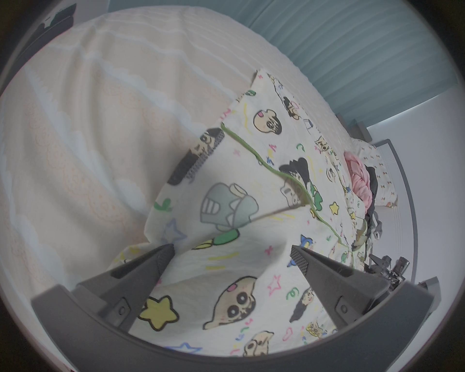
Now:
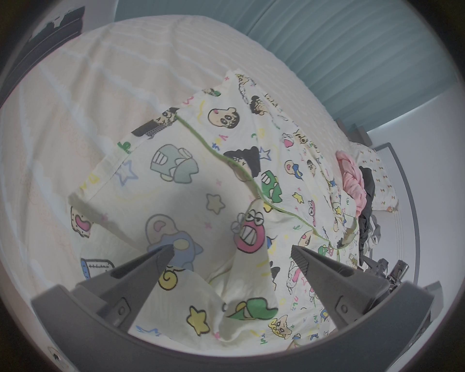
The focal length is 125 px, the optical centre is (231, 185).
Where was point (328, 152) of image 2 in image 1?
[339, 155]
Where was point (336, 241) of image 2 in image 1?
[351, 244]
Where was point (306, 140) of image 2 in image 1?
[327, 148]
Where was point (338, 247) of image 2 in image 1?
[352, 249]
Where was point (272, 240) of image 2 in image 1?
hidden
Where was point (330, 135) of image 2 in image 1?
[338, 135]
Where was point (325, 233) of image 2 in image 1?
[345, 240]
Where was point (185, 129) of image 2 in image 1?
[232, 151]
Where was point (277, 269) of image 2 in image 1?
hidden
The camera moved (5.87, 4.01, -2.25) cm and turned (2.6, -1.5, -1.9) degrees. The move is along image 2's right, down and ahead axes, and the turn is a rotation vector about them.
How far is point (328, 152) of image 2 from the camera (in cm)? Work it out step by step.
Same point in image 1: (339, 155)
Lens distortion: too large to triangulate
Depth ~ 38.6 cm
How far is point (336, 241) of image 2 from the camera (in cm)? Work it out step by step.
Same point in image 1: (351, 244)
Lens distortion: too large to triangulate
Depth ~ 23.6 cm
